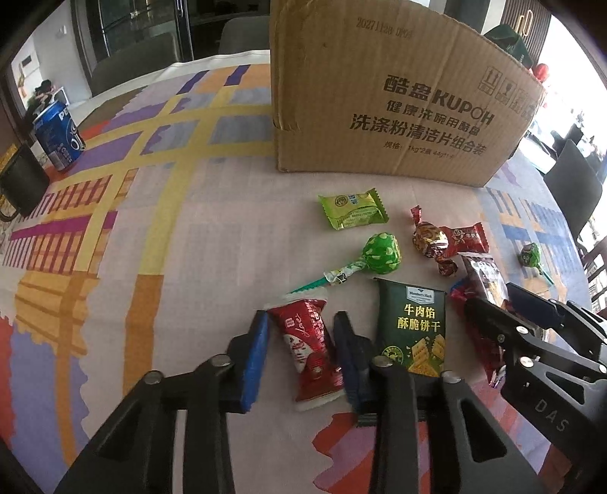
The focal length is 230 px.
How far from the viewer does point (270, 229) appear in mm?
155

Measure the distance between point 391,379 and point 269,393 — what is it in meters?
0.071

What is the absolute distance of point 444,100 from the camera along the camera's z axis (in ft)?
0.361

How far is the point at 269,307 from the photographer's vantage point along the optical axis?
0.409 feet

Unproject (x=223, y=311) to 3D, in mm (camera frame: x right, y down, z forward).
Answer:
(-45, 31, 128)

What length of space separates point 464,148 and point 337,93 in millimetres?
123

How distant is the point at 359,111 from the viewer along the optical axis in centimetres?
12.7

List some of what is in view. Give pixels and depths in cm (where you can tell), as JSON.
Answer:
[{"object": "red candy packet", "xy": [313, 353], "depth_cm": 10.5}, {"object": "dark green biscuit packet", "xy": [414, 330], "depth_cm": 11.7}, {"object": "red milk candy", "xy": [467, 237], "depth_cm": 14.6}, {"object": "green snack packet", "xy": [353, 209], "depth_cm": 15.1}, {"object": "blue can", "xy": [57, 136]}, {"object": "green lollipop", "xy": [381, 252], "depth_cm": 12.8}]

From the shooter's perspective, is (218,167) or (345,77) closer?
(345,77)

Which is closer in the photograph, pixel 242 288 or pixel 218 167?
pixel 242 288

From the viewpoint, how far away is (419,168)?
175 millimetres

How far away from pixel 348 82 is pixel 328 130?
3.9 centimetres

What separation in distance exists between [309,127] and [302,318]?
0.392ft

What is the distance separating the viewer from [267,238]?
0.151 m

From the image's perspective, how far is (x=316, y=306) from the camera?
0.390 feet

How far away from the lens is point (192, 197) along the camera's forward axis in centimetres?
16.6

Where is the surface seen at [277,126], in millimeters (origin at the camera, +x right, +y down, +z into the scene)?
(-16, -88, 137)
